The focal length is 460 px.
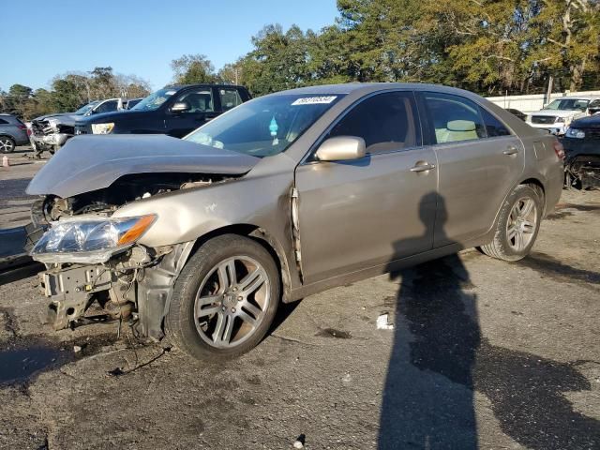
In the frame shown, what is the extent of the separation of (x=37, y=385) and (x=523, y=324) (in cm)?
333

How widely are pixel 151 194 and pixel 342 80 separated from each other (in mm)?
48469

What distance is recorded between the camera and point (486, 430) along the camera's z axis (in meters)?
2.31

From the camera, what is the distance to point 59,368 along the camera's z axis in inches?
116

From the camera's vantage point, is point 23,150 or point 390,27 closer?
point 23,150

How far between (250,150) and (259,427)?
6.31 feet

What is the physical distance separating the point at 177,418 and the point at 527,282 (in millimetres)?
3333

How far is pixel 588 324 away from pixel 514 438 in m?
1.61

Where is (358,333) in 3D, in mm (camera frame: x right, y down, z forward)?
(427, 788, 3340)

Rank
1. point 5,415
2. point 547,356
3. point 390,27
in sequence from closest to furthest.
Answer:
point 5,415, point 547,356, point 390,27

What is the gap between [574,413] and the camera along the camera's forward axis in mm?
2426

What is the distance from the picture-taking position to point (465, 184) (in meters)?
4.02

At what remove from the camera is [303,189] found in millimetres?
3078

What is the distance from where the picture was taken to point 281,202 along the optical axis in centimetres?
302

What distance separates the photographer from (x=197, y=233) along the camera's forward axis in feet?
8.88

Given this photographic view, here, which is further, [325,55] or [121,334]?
[325,55]

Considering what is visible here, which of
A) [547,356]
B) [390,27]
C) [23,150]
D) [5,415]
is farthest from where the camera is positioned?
[390,27]

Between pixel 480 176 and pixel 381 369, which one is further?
pixel 480 176

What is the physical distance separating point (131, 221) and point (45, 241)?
22.1 inches

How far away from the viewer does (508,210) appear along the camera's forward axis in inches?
176

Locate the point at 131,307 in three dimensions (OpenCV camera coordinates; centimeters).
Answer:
(-106, 52, 289)

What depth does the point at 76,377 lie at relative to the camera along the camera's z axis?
9.31ft

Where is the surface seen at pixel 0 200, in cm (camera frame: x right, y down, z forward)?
(-574, -48, 879)
